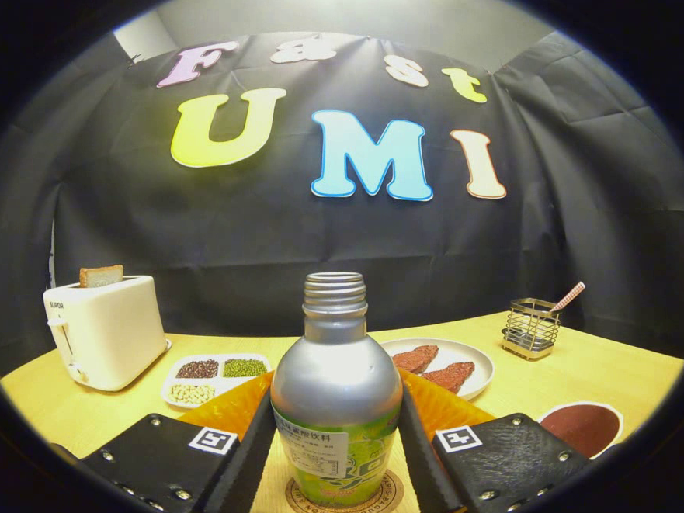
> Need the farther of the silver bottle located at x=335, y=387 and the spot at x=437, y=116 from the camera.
The spot at x=437, y=116 is further.
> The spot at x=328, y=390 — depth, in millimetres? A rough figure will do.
The depth is 86 millimeters.
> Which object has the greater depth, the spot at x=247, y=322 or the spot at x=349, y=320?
The spot at x=247, y=322 is further away.
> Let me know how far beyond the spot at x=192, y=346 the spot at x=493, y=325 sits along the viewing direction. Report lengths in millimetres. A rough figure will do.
It's 94 millimeters farther away.
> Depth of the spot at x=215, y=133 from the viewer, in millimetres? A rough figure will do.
About 509 millimeters from the camera.
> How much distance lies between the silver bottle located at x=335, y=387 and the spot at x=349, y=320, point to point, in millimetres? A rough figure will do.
roughly 32 millimeters
